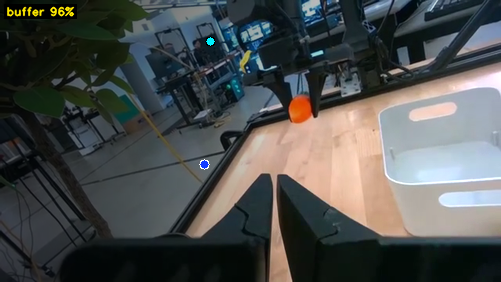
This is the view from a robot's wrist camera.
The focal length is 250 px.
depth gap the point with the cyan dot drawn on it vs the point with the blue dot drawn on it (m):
1.83
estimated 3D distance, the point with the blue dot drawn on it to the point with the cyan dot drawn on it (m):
2.86
